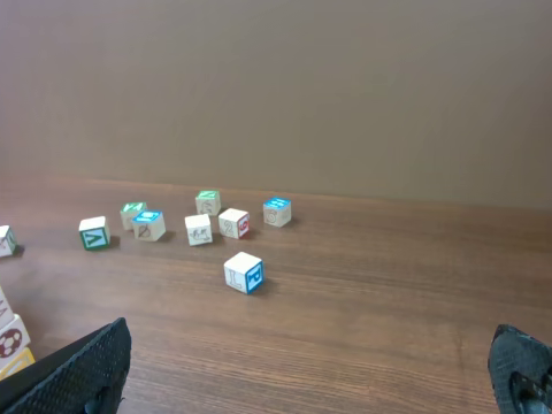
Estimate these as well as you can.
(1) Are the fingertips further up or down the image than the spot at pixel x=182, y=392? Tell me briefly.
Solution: In the image, the fingertips appear further up.
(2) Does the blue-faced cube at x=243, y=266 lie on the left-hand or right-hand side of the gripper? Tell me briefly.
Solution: Should be left.
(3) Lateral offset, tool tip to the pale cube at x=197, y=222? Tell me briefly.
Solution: Should be 6.0 inches left.
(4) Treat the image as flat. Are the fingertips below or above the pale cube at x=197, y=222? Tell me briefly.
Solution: The fingertips appear below the pale cube at x=197, y=222 in the image.
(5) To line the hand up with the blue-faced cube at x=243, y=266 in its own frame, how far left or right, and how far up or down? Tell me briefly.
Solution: Move the gripper 2.9 inches left and 6.0 inches down.
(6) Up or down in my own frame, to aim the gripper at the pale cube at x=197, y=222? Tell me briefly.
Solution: Shift down.
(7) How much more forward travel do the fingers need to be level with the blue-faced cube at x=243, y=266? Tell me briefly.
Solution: 10.4 inches.
